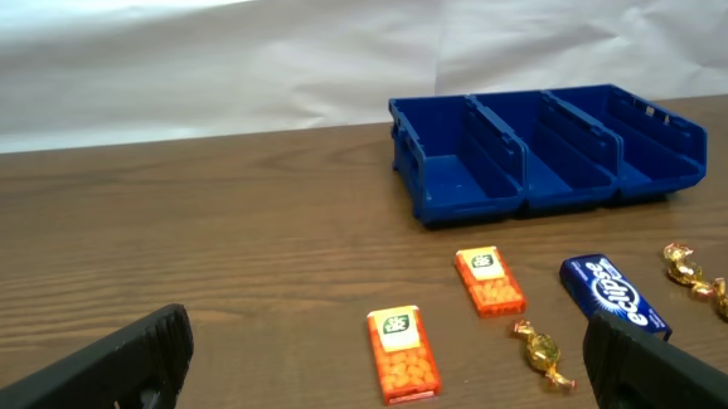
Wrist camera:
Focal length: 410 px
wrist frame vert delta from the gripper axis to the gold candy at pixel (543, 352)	14.7 cm down
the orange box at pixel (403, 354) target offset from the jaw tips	0.8 cm right / 14.9 cm down / 12.2 cm forward
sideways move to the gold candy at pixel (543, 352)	10.1 cm right
